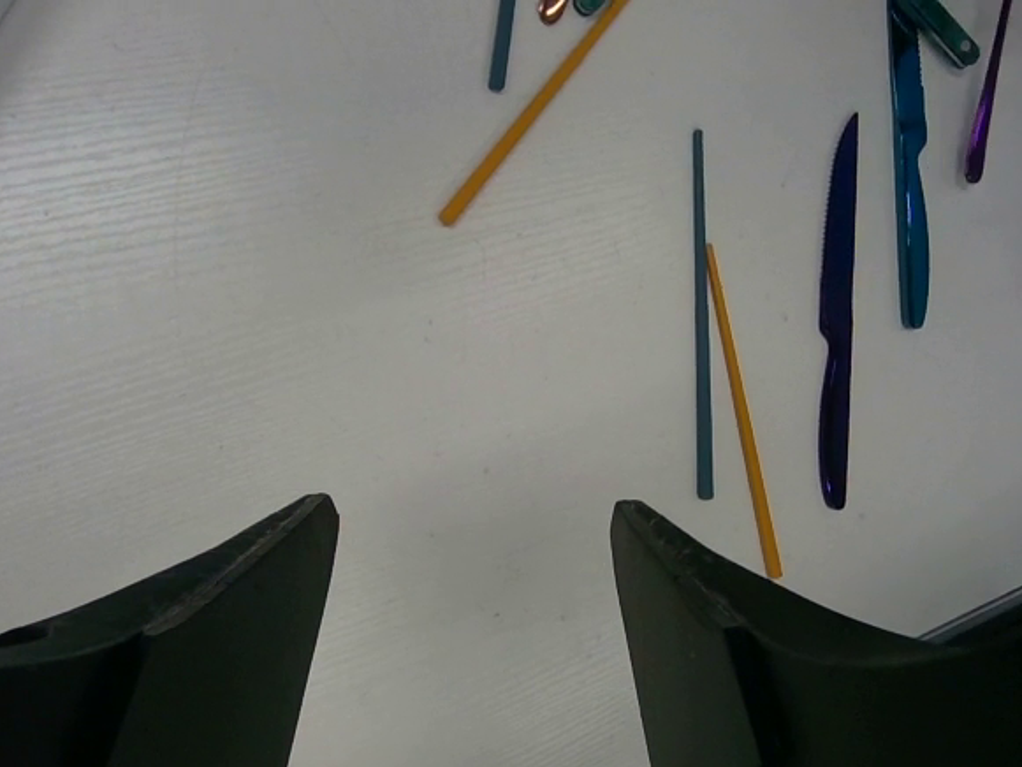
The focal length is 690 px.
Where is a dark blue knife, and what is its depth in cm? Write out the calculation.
Position in the image: (839, 306)
Endpoints: (830, 507), (840, 138)
Apparent size = √((840 - 830)² + (507 - 138)²) = 369 px
Actual size ≈ 20.0 cm
Distance = focal length × actual size / apparent size = 690 × 20.0 / 369 = 37.4 cm
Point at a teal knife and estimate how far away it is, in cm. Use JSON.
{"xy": [912, 176], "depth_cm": 37.4}
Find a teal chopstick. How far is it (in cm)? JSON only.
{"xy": [700, 315], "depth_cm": 34.8}
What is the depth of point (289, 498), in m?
0.302
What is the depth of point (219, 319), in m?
0.284
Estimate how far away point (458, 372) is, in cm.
31.7
